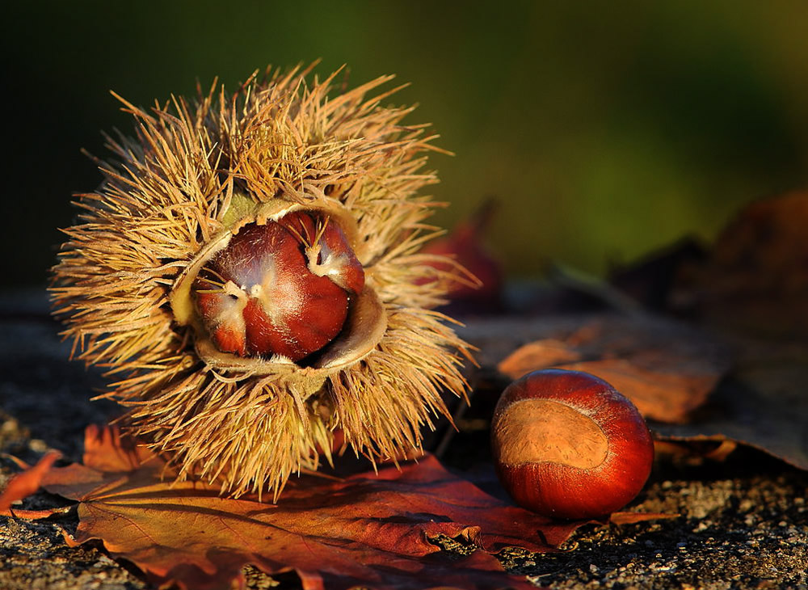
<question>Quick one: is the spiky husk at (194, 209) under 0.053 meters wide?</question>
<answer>no</answer>
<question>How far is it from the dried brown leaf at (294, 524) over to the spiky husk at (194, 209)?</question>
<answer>It comes to 0.060 meters.</answer>
